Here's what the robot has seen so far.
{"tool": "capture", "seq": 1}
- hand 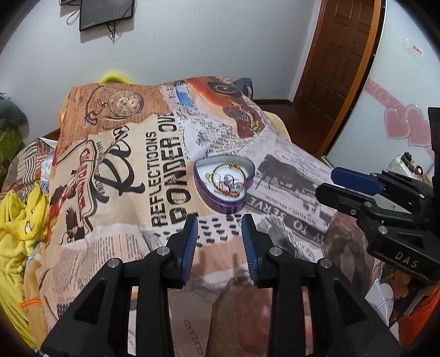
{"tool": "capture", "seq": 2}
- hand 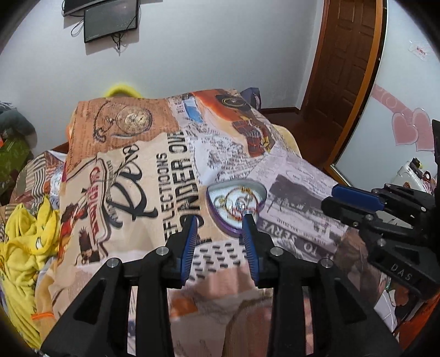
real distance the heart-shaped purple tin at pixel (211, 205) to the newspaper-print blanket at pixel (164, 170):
5.0 in
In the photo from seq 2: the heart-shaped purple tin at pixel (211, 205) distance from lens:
10.3 in
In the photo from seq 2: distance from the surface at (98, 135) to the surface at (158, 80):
37.5 in
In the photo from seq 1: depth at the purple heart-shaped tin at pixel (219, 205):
9.4 in
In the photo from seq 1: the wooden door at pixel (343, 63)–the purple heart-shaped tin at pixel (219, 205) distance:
77.5 in
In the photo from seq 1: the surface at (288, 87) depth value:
73.0 in
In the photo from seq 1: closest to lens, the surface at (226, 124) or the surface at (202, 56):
The surface at (226, 124)
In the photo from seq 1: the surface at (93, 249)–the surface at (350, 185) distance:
11.2 in
